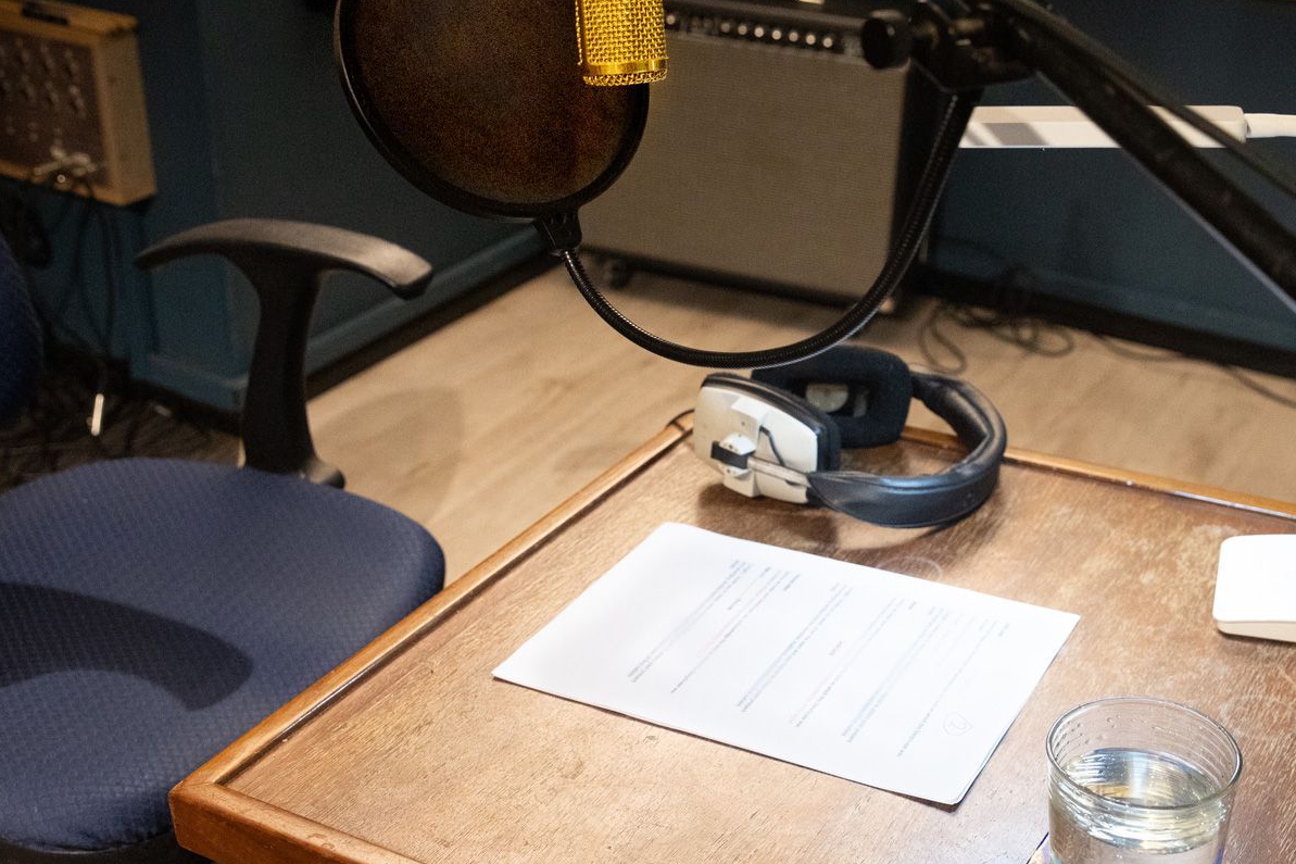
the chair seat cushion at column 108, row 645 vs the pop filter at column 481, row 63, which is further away chair seat cushion
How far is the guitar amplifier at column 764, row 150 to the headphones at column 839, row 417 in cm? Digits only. 169
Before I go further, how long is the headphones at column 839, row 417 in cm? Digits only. 21
